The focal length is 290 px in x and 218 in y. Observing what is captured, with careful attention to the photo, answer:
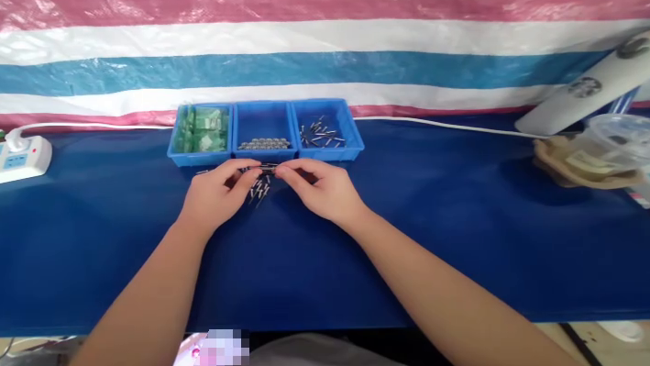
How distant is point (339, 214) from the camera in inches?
14.46

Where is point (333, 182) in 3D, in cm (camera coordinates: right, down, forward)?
(0.8, -0.1, 36.9)

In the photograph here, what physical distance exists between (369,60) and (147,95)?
367mm

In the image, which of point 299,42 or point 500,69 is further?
point 500,69

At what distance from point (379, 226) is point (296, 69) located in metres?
0.323

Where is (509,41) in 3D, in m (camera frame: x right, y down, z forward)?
(0.240, -0.253, 0.429)

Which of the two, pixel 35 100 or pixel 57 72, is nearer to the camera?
pixel 57 72

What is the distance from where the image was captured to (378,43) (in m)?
0.413

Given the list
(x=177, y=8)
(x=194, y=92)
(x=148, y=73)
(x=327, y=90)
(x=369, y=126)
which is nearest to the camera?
(x=177, y=8)

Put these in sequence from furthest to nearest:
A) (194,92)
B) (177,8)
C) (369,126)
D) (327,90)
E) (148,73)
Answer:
(369,126) → (327,90) → (194,92) → (148,73) → (177,8)

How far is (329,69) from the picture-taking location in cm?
44.5

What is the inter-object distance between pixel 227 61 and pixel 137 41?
5.02 inches

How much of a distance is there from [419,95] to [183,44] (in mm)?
403

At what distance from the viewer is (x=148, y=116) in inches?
17.61

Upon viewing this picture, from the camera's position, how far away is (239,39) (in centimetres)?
35.4

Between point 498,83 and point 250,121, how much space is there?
15.67 inches

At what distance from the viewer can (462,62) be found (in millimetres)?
457

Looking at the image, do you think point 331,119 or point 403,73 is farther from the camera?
point 331,119

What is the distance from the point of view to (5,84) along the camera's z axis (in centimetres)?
31.1

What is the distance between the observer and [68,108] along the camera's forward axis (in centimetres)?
39.6

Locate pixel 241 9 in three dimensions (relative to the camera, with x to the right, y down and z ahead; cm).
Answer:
(-9.9, -28.6, 31.3)

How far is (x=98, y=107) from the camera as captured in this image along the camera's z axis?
399 mm

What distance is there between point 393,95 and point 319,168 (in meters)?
0.268
